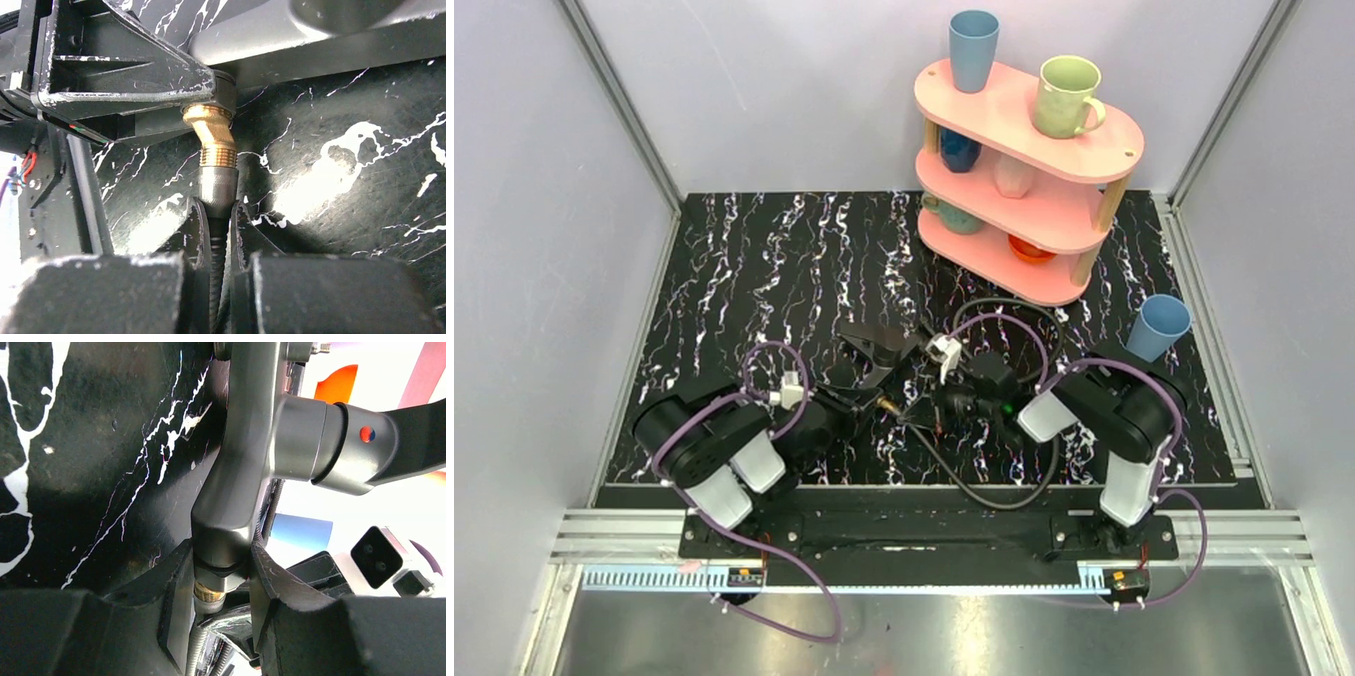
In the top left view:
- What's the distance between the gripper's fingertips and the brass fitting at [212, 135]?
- roughly 4 cm
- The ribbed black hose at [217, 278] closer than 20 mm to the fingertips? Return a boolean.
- false
